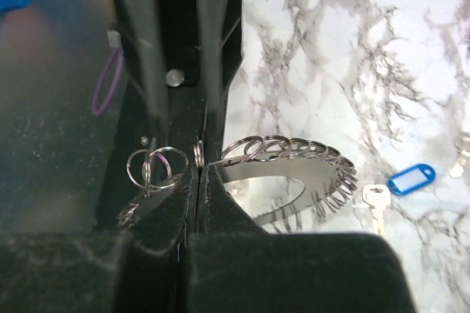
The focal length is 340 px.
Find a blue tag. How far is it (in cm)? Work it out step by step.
Pixel: (418, 176)
Edges: (390, 188), (433, 169)
Span in pixels = √((433 - 390)² + (188 - 169)²) = 47 px
Real span ≈ 4.8 cm
Distance from the camera = focal length · real span / span in pixels = 340 · 4.8 / 47 = 34.7 cm
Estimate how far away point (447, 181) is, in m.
0.337
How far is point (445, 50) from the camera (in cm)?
40.4
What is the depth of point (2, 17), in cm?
70.1
